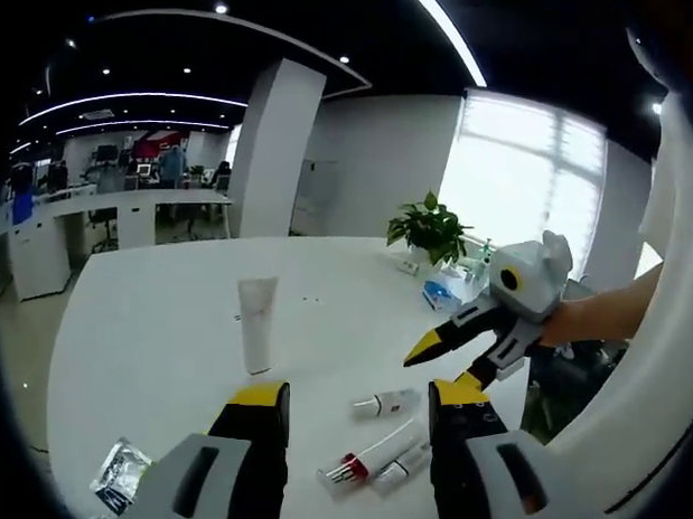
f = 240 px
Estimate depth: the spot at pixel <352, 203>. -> 10.3 ft.
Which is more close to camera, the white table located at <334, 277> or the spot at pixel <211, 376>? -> The spot at pixel <211, 376>.
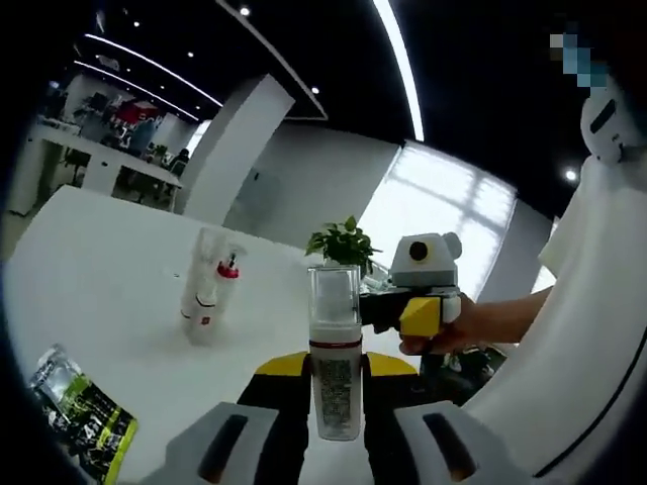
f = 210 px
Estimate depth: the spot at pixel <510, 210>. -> 6.3 ft.
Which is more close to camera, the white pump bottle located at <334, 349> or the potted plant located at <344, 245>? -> The white pump bottle.
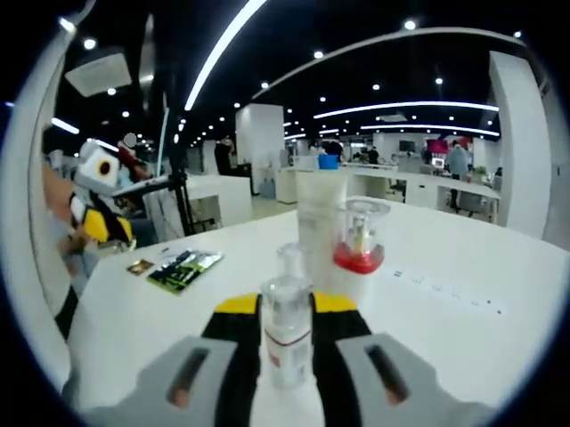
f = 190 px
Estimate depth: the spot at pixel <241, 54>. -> 7.1 ft.
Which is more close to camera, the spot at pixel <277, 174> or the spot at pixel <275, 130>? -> The spot at pixel <277, 174>.
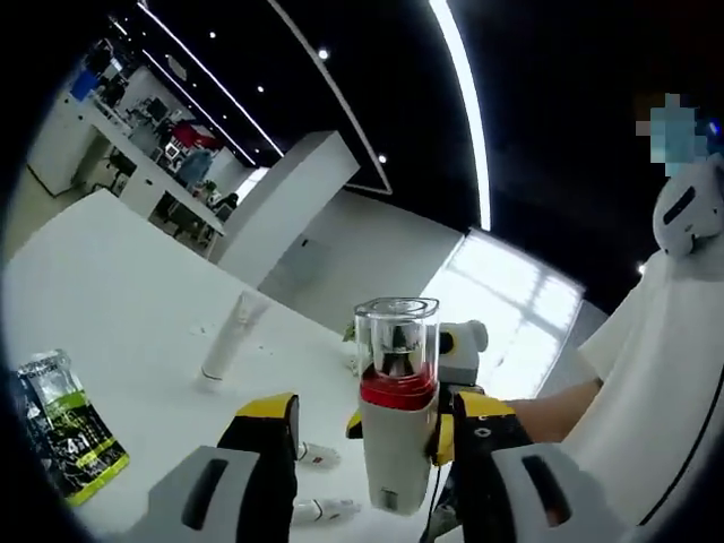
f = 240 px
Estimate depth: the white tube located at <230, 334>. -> 1.0 ft.
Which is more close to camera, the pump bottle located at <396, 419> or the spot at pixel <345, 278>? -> The pump bottle located at <396, 419>.
